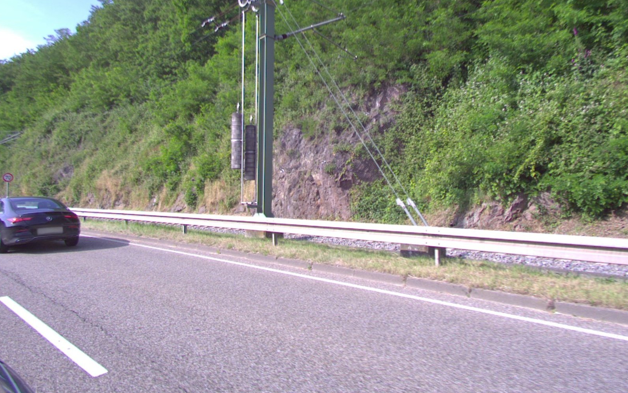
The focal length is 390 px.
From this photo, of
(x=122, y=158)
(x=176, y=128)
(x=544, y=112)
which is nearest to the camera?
(x=544, y=112)

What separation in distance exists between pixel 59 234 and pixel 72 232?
0.28m

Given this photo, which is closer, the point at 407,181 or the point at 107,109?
the point at 407,181

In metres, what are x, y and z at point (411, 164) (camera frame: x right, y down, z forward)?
(4.43, -1.39, 17.53)

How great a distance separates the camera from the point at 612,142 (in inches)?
456

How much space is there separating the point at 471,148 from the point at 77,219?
11.8 meters

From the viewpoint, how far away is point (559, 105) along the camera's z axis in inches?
492

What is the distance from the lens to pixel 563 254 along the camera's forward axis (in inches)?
195

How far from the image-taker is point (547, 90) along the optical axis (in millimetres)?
13710

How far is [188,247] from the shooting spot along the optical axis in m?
10.3

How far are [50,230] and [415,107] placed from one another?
14.8 meters

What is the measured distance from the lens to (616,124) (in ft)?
37.7

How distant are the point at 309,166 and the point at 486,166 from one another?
30.3 ft

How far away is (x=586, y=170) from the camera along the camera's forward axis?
1146 centimetres

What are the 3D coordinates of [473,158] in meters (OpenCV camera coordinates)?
(5.37, -1.23, 13.00)

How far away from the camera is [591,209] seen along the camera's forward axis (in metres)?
11.5

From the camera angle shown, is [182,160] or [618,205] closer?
[618,205]

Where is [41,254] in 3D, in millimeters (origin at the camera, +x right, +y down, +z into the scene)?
(-6768, 1407, 9939)

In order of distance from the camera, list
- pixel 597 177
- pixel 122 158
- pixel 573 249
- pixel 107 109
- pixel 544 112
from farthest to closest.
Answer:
pixel 107 109 → pixel 122 158 → pixel 544 112 → pixel 597 177 → pixel 573 249

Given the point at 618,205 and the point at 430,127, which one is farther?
the point at 430,127

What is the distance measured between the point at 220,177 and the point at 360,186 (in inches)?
424

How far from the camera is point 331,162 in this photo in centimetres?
1891

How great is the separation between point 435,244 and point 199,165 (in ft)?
72.5
